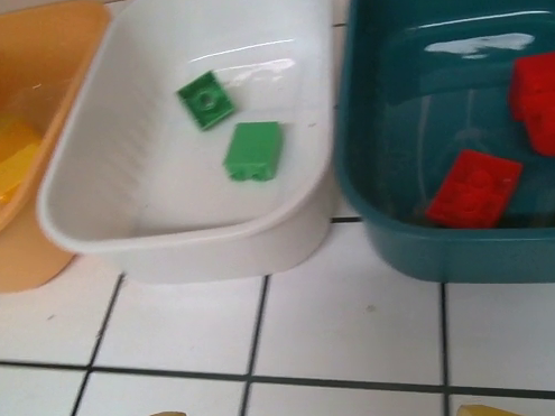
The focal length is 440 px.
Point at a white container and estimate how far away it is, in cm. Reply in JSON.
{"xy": [137, 193], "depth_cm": 30.9}
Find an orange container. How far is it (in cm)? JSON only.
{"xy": [20, 63], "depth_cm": 38.9}
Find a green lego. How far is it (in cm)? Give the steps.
Pixel: (257, 142)
Edges: (228, 151), (279, 151)
Size in the image = 279 - 228 = 51 px
Real size ≈ 3.5 cm
Depth = focal length * real size / size in the image = 440 * 3.5 / 51 = 30.2 cm
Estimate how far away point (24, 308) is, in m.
0.290
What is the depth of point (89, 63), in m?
0.297
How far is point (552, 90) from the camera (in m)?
0.248
